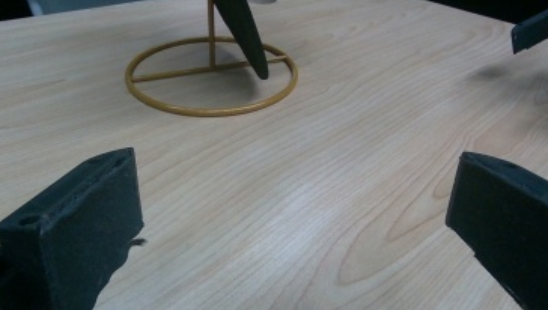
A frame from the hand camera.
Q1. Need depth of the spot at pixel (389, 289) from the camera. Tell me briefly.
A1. In this image, the depth of the spot at pixel (389, 289) is roughly 153 millimeters.

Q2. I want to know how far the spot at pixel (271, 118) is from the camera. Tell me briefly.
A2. The distance from the camera to the spot at pixel (271, 118) is 256 millimeters.

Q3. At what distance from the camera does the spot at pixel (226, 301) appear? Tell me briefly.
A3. The camera sees the spot at pixel (226, 301) at a depth of 144 millimeters.

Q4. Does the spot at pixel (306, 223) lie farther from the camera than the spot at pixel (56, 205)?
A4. yes

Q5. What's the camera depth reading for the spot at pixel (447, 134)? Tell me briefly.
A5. The estimated depth of the spot at pixel (447, 134) from the camera is 254 millimeters.

